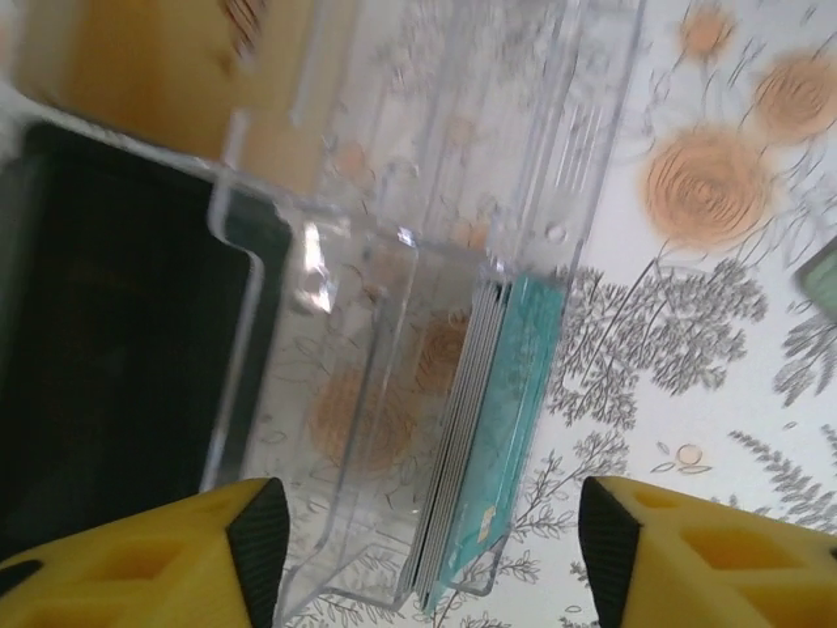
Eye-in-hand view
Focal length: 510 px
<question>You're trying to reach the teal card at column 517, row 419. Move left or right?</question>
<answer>right</answer>
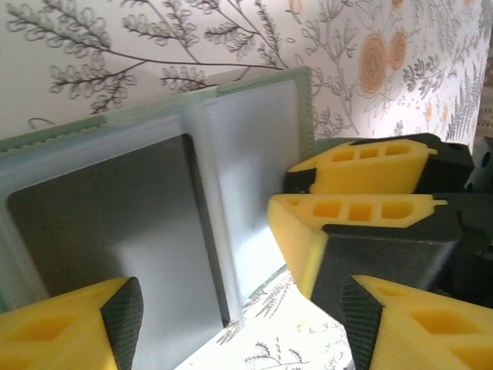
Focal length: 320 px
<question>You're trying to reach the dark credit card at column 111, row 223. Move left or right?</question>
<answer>left</answer>
